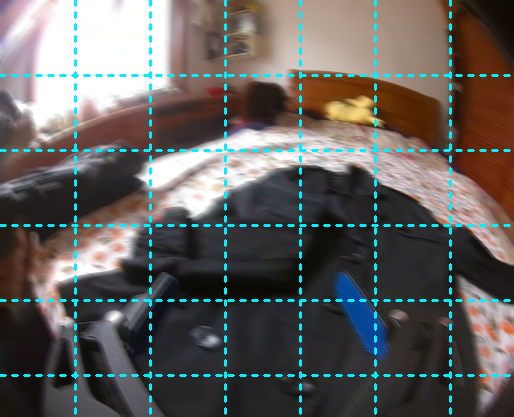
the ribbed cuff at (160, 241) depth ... 24.7 cm.
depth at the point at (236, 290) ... 21.4 cm.
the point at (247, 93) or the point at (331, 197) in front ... The point at (331, 197).
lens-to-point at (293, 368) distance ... 12.8 cm.
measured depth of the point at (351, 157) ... 73.2 cm.
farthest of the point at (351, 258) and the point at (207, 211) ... The point at (207, 211).
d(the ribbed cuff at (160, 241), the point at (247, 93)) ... 120.3 cm.
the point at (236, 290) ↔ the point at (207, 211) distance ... 19.8 cm.
